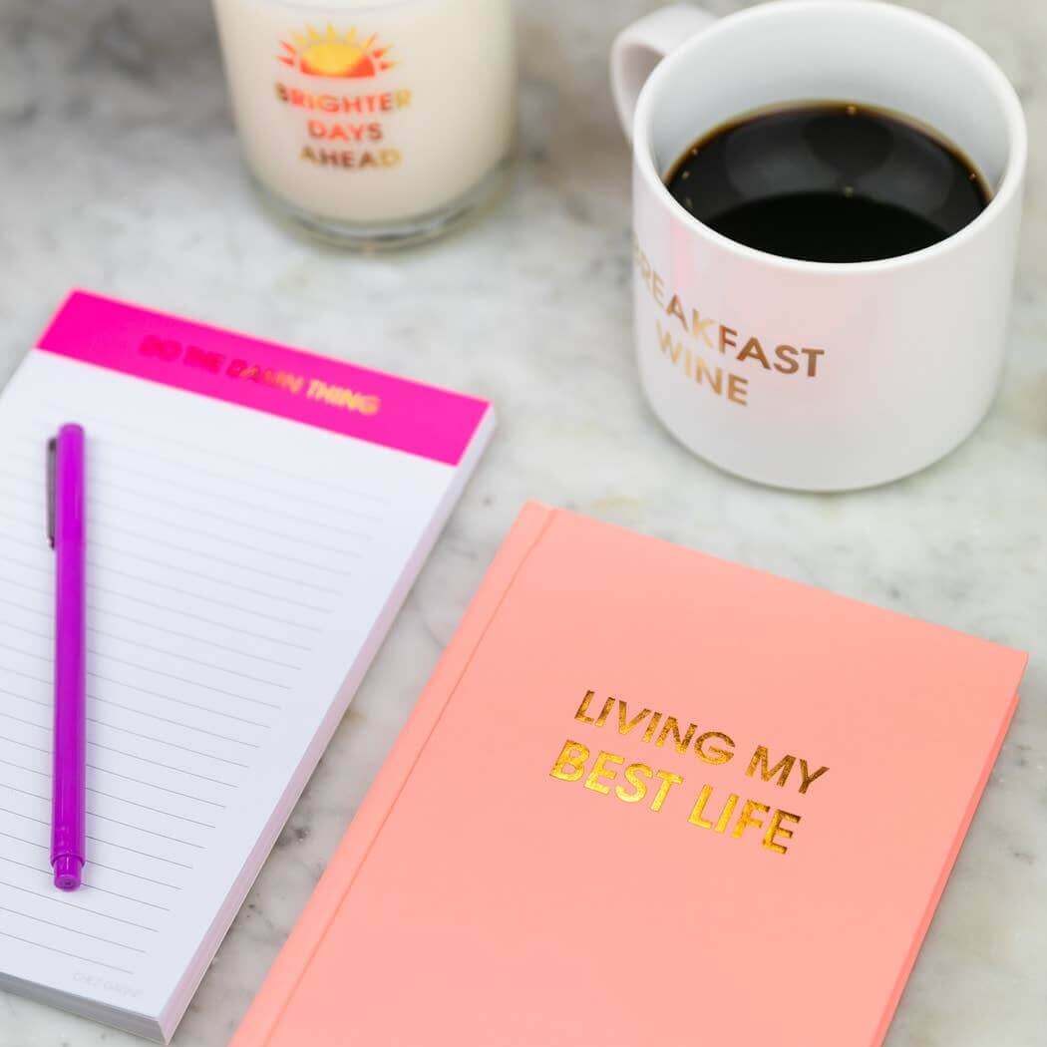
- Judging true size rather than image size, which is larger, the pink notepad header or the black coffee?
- Probably the pink notepad header.
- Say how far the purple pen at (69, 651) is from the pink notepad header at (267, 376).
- Best guess: 106 mm.
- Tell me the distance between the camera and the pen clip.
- Somewhere near 695 mm.
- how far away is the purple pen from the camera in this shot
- I'd estimate 658 mm.
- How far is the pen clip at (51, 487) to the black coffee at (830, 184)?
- About 228 mm, straight-line.
